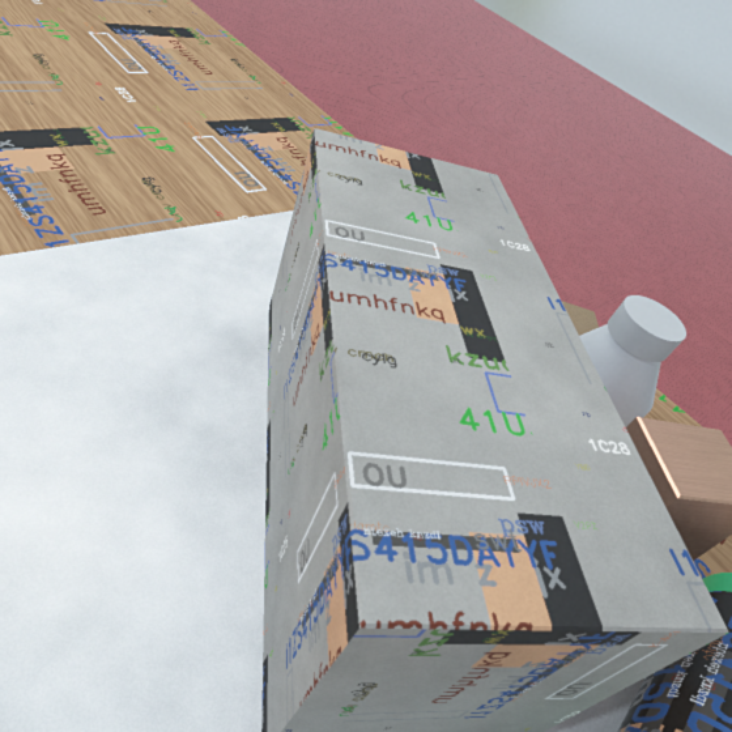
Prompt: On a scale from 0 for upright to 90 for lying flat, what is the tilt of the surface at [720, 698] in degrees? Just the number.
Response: 58

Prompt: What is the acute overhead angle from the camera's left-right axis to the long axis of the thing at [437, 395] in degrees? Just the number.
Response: 84

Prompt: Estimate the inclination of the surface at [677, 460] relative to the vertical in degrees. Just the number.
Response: 90

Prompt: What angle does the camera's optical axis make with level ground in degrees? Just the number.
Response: 42

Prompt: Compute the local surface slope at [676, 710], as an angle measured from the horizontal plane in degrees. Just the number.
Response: 53

